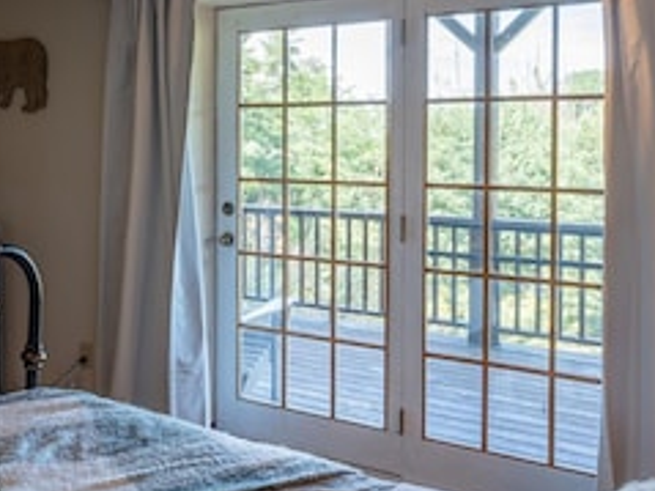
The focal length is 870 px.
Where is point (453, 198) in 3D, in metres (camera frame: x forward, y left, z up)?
(3.17, -0.40, 0.16)

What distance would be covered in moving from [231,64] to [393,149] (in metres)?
0.75

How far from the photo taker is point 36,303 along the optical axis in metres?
2.20

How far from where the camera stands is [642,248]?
2673mm

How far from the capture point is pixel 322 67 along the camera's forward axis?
10.9ft

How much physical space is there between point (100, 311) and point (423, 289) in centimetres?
127

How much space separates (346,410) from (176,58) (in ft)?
4.80

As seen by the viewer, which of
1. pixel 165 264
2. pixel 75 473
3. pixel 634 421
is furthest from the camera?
pixel 165 264

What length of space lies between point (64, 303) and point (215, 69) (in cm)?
119

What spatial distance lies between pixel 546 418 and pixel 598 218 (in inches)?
26.8

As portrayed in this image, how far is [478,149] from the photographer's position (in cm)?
312

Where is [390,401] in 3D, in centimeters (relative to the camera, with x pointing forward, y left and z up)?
(333, -20, -56)

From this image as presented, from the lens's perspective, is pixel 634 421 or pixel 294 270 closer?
pixel 634 421

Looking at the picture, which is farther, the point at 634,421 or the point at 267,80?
the point at 267,80

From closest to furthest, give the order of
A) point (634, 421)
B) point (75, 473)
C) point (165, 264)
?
point (75, 473) → point (634, 421) → point (165, 264)

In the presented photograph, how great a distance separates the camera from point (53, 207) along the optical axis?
11.9 feet

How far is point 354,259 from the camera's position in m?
3.34

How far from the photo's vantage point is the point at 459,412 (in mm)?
3245

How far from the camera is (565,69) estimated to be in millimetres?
2994

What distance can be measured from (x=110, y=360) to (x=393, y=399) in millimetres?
1075

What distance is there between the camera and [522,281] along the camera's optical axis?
3124 millimetres

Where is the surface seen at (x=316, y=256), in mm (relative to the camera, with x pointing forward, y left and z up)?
(3400, 58, -40)
